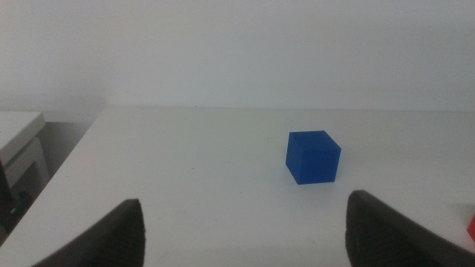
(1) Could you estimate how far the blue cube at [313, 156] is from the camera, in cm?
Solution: Looks like 42.2 cm.
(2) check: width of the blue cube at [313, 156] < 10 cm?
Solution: Yes
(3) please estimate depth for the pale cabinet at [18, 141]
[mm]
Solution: About 558 mm from the camera.
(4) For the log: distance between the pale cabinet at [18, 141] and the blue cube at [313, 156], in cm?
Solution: About 47.6 cm, straight-line.
